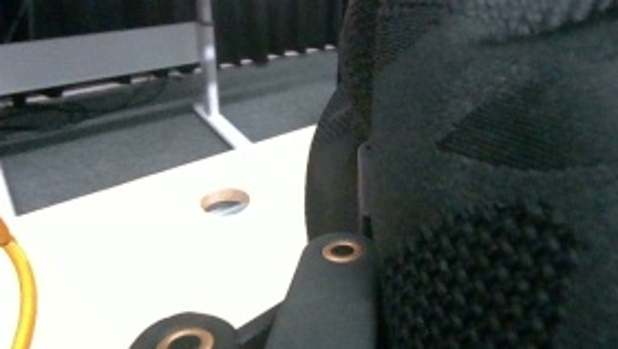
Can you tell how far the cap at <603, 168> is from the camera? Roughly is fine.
The depth is 5 cm.

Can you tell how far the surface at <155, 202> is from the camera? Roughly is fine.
The depth is 49 cm.

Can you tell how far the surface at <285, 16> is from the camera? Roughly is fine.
The depth is 248 cm.

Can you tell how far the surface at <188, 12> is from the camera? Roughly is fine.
The depth is 205 cm.

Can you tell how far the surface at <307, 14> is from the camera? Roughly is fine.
The depth is 254 cm.

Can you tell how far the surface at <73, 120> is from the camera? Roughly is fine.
The depth is 196 cm.

